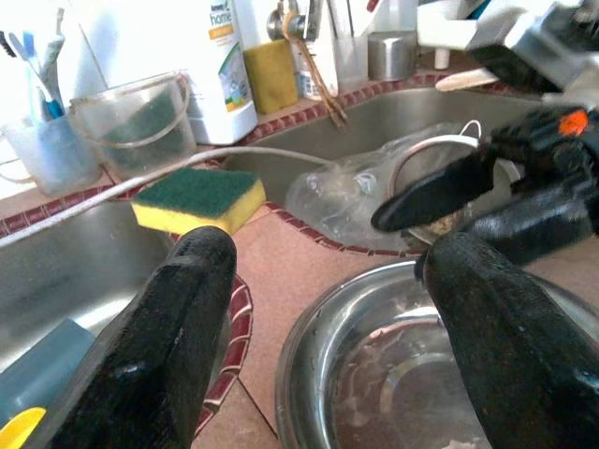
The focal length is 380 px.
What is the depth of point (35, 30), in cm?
33.2
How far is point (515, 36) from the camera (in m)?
0.155
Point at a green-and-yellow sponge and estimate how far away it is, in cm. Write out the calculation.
Pixel: (192, 198)
Edge pixels: (132, 201), (263, 201)
Span in pixels = 263 - 132 = 131 px
Physical span ≈ 11.1 cm
Distance from the camera = focal length * physical span / span in pixels = 380 * 11.1 / 131 = 32.2 cm
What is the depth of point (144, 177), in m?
0.400
